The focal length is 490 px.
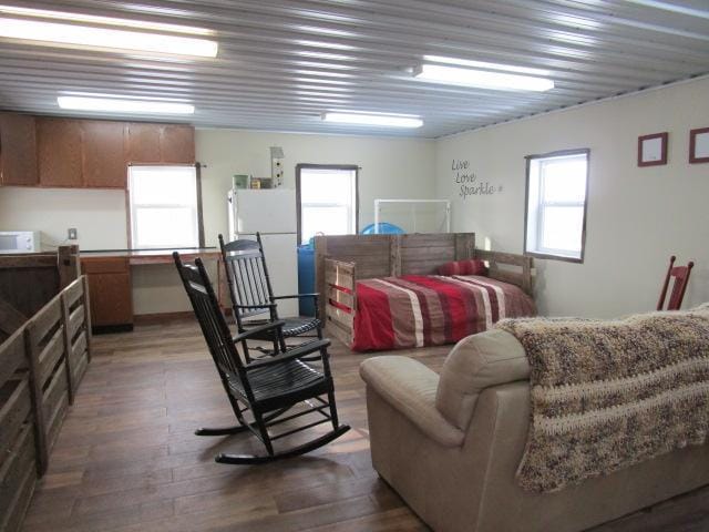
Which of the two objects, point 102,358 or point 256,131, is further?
point 256,131

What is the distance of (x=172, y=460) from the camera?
8.31 feet

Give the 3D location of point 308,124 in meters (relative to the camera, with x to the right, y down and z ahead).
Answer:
(-0.52, -1.61, 5.62)

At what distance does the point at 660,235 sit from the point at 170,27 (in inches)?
150

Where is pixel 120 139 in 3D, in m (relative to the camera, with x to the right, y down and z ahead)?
(-2.49, -1.35, 5.24)

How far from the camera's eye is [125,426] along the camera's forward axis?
295cm

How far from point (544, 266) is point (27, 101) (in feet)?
16.8

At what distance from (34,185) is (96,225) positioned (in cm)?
71

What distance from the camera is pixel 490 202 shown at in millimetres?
5836

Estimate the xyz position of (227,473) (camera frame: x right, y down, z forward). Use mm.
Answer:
(-618, 1012, 2402)

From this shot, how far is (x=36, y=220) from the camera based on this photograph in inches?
206

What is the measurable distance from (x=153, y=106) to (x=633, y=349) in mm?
4391

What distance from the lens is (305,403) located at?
10.7ft

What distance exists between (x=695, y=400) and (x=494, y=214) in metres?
4.14

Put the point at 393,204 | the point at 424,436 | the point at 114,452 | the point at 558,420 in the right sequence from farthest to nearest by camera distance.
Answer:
the point at 393,204 → the point at 114,452 → the point at 424,436 → the point at 558,420

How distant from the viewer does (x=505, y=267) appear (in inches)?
219

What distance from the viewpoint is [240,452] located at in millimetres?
2627

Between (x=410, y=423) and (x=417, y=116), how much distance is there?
3974mm

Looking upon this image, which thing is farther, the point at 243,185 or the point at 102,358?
the point at 243,185

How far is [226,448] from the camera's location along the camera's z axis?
2666 millimetres

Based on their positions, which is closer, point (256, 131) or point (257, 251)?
point (257, 251)

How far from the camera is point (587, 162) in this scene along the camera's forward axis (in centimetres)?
451

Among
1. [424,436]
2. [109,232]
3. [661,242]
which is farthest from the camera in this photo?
[109,232]
